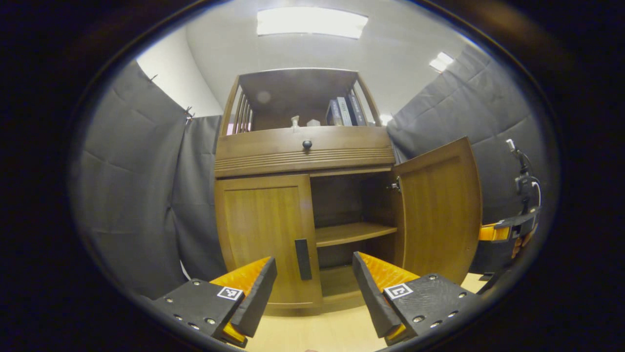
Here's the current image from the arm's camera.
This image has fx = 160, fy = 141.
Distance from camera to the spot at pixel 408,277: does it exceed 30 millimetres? Yes.
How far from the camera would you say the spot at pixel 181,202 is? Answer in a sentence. The spot at pixel 181,202 appears at a camera distance of 36.2 centimetres.
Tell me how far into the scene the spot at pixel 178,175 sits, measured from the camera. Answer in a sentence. The camera sees the spot at pixel 178,175 at a depth of 38.3 centimetres.
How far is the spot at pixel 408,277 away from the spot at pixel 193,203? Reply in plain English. Straight-line distance, the spot at pixel 408,277 to the spot at pixel 193,203: 53.4 centimetres.
